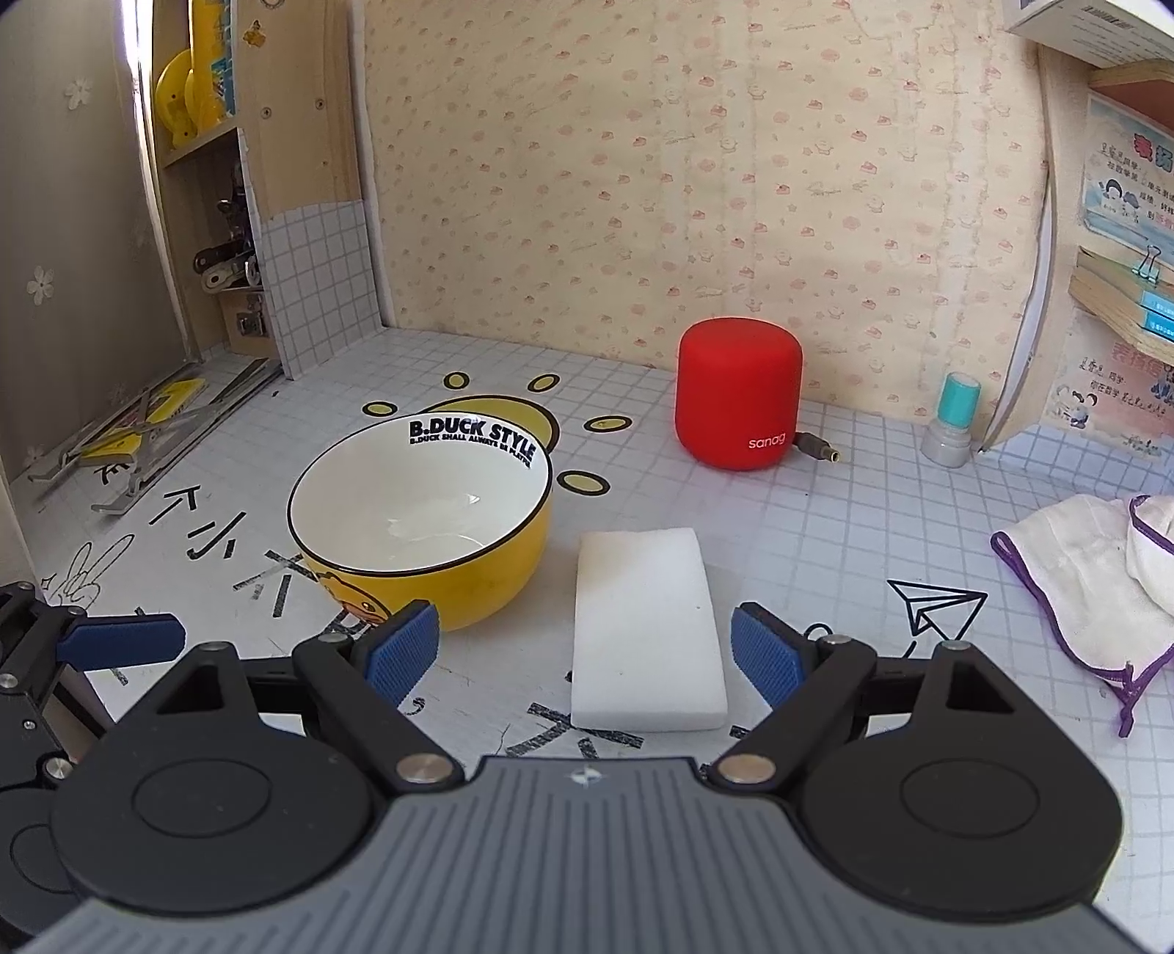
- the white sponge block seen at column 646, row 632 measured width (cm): 5.8
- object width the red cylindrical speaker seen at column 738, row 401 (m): 0.076
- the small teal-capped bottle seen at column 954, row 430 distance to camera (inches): 12.8
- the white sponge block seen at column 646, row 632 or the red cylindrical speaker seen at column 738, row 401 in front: white sponge block
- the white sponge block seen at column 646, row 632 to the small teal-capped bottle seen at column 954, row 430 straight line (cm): 27.5
